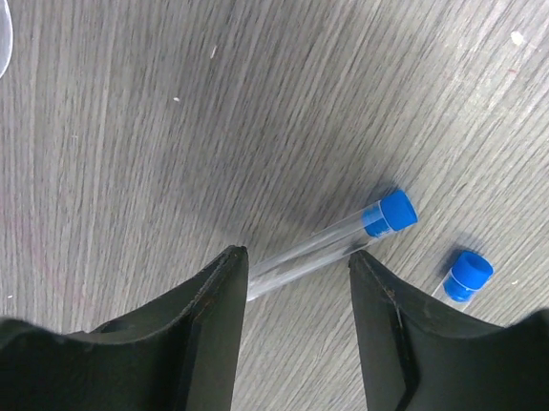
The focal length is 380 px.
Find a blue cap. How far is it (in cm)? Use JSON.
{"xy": [472, 270], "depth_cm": 13.5}
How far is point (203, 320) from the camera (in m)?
0.081
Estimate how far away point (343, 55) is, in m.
0.115
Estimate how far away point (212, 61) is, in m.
0.121
